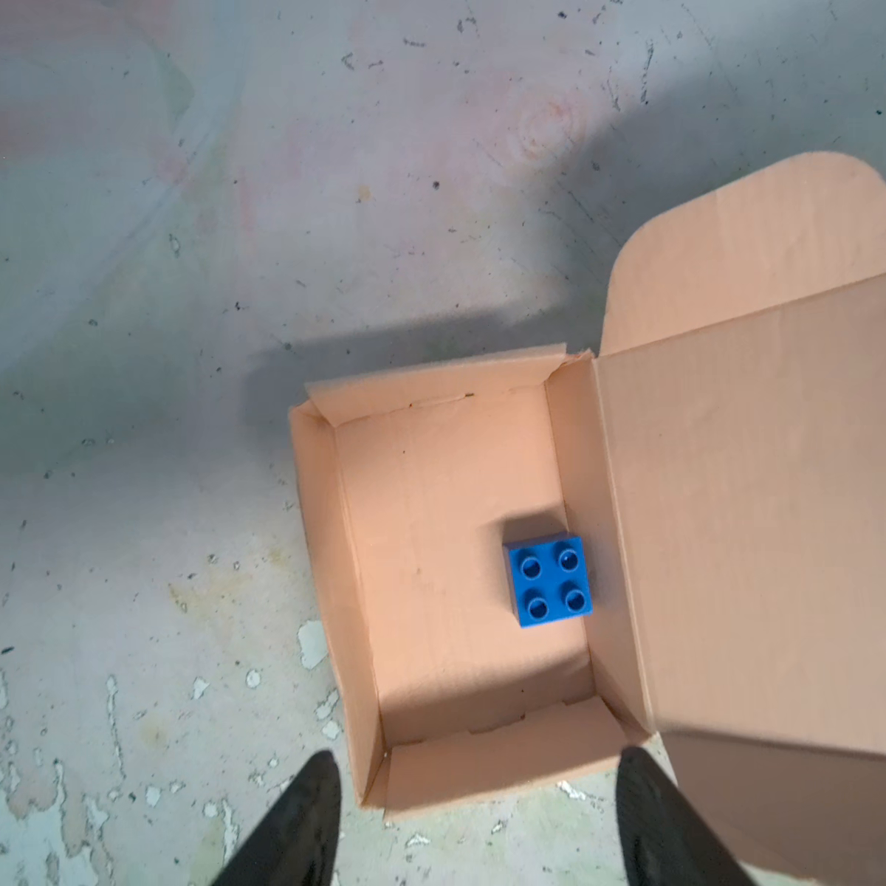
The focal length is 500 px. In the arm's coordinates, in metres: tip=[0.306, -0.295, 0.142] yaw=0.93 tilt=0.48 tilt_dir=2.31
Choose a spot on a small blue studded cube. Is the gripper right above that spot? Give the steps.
Small blue studded cube: at (546, 580)
Spot straight below the gripper: (441, 605)
Offset right in the picture ≈ 0.044 m
Offset up in the picture ≈ 0.013 m
Picture right, in the arm's axes = (cos(yaw), sin(yaw)) = (cos(0.93), sin(0.93)) = (0.598, 0.802)
Picture up, in the arm's axes = (-sin(yaw), cos(yaw)) = (-0.802, 0.598)
Move = offset right × picture right + offset up × picture up = 0.044 × (0.598, 0.802) + 0.013 × (-0.802, 0.598) = (0.016, 0.043) m
New position = tip + move = (0.306, -0.295) + (0.016, 0.043) = (0.322, -0.252) m
Distance to move = √(0.016² + 0.043²) = 0.046 m
Lined up (within 0.02 m)? 0.046 ≥ 0.02, so no
